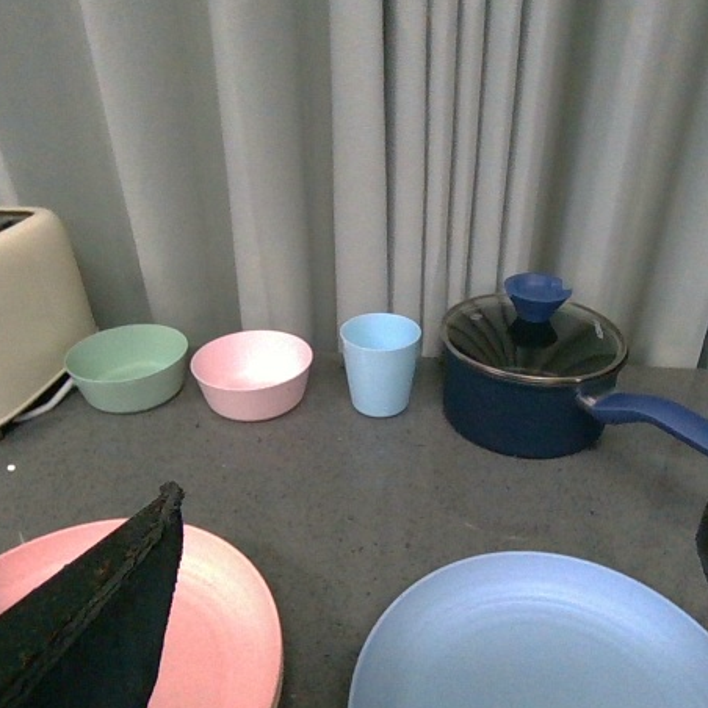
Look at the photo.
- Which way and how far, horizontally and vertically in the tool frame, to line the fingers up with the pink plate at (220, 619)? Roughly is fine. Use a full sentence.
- In the gripper's frame, pointing the fingers straight at the pink plate at (220, 619) calls for a shift of 11 centimeters left and 26 centimeters down.
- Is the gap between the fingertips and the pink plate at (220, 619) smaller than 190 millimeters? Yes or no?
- no
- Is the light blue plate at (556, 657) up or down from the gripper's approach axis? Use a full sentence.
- To aim directly at the light blue plate at (556, 657), the end effector must shift, in its own frame, down.
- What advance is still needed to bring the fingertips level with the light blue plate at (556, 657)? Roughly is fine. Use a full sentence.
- The gripper's remaining advance to be level with the light blue plate at (556, 657) is 17 centimeters.
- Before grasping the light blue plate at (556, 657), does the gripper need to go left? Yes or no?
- no
